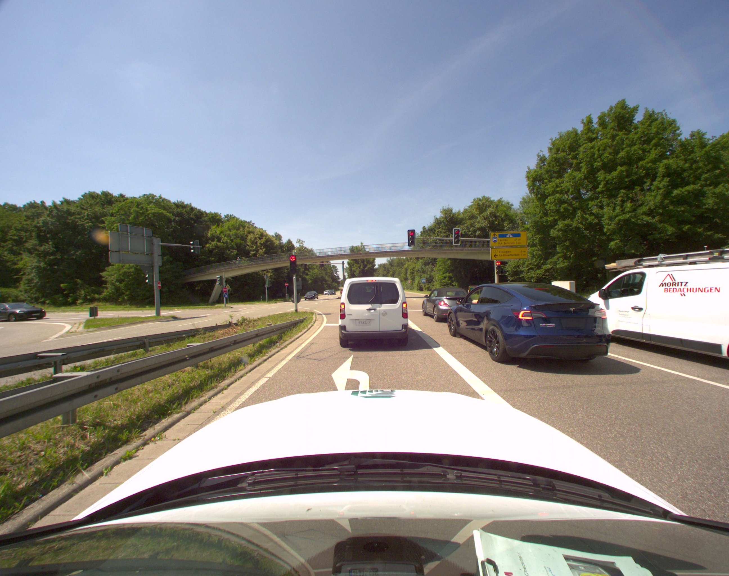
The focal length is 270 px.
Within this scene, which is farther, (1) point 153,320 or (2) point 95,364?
(1) point 153,320

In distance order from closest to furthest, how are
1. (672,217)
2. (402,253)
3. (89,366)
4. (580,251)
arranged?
(89,366) < (672,217) < (580,251) < (402,253)

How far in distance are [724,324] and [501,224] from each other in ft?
117

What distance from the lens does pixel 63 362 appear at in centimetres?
471

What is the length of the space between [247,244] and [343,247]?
99.7 feet

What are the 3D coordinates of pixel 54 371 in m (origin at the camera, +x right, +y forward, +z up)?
(-5.81, 5.03, -1.55)

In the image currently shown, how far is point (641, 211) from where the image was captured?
1644cm

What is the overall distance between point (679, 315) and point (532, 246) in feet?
75.6

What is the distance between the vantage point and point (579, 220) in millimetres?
20206

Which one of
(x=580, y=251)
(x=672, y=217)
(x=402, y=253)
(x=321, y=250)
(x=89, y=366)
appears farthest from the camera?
(x=321, y=250)

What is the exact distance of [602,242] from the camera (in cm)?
2007

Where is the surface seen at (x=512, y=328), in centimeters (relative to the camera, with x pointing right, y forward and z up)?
(260, 498, -77)

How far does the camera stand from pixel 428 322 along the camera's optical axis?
11386 mm

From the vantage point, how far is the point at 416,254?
36327 millimetres

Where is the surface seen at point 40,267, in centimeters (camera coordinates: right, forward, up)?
(-5282, 4377, 299)

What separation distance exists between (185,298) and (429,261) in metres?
46.0

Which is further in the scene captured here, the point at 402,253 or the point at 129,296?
the point at 129,296

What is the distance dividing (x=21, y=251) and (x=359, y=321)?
80627mm

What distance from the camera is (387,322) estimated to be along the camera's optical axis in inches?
264

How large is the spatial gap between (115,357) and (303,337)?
435cm

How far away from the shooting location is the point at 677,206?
1598 centimetres

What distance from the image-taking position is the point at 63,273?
4540 cm

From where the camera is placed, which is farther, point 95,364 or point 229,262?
point 229,262
